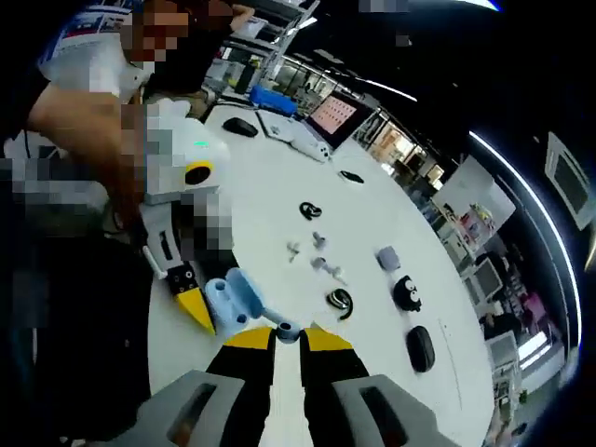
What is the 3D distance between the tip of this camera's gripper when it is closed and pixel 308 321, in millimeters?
98

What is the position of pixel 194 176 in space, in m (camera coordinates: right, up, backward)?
(-0.071, 0.043, -0.127)

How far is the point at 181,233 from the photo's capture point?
0.159 meters

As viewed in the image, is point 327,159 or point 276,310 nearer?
point 276,310

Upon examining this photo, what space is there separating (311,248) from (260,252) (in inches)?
3.47

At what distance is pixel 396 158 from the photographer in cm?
497.3

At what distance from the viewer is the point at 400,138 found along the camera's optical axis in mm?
4699

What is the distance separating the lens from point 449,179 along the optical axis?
3682 millimetres

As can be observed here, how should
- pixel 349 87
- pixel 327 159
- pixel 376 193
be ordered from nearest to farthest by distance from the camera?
pixel 327 159 < pixel 376 193 < pixel 349 87

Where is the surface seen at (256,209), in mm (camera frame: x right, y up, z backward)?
(-53, 40, -299)

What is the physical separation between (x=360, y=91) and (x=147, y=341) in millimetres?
6730

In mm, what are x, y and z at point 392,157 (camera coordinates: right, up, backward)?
(3065, 2354, -5032)

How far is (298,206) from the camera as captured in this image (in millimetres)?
360

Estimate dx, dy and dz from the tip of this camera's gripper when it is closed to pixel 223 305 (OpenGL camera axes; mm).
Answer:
(-66, -2, -18)

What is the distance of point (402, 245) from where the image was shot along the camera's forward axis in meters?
0.499

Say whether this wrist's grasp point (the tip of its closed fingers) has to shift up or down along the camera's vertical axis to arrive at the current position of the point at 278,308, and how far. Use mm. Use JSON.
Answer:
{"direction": "down", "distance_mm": 26}

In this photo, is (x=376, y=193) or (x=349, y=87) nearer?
(x=376, y=193)

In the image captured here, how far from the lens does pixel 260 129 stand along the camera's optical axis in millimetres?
567

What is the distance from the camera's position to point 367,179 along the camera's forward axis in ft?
2.509

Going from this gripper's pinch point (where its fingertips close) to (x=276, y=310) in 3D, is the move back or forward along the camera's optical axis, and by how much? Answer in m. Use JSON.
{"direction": "forward", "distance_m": 0.077}

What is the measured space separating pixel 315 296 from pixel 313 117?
0.833 meters

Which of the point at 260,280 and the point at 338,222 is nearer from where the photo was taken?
the point at 260,280

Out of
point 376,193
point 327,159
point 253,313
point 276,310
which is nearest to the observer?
point 253,313

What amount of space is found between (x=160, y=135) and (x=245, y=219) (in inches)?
7.18

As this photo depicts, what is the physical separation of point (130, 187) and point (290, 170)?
1.244 ft

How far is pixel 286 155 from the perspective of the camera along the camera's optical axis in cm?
50.9

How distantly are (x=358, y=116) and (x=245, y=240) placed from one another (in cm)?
61.9
